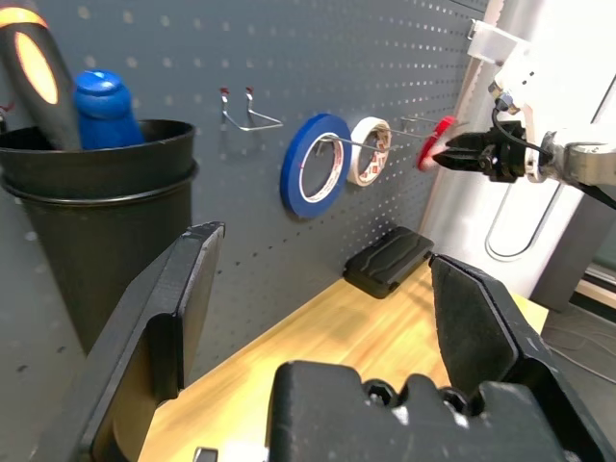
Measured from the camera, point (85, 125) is 0.134 m away.
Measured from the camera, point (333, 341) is 0.510 m away.
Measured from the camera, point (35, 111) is 0.168 m away.
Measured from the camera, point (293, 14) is 0.325 m away.
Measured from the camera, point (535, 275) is 1.063 m away.
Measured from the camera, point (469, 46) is 0.673 m away.
